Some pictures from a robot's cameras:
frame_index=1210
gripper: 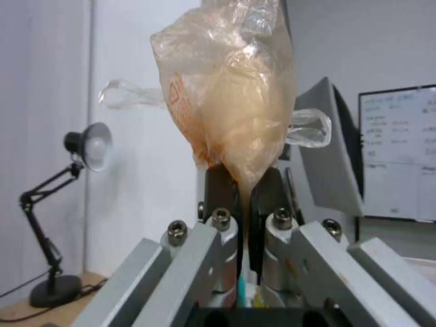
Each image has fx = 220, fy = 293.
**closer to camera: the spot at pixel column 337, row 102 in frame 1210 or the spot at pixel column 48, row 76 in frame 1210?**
spot at pixel column 48, row 76 in frame 1210

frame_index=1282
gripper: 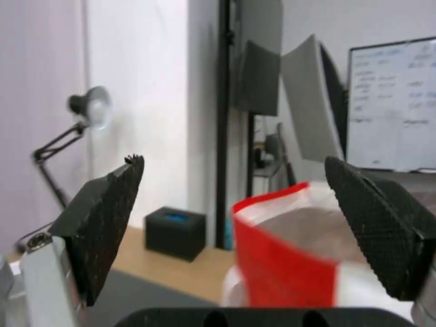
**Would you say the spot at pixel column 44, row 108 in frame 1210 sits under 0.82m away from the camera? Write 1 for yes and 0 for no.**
0

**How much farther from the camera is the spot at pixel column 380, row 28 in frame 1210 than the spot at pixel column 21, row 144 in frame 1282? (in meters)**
1.17

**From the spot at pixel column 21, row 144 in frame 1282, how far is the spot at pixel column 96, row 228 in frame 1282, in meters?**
1.43

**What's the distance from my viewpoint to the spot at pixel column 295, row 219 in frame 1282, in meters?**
0.33

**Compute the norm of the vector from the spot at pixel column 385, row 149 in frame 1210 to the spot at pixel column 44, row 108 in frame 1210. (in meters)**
2.75

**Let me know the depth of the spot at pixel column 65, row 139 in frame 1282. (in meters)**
1.08

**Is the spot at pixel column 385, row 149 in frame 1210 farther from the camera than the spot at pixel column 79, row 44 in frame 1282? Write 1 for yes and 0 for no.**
1

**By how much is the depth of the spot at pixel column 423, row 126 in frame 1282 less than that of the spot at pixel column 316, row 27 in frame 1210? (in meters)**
0.40

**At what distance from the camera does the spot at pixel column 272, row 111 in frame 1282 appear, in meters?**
1.44

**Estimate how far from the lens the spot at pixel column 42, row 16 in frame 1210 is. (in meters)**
1.05

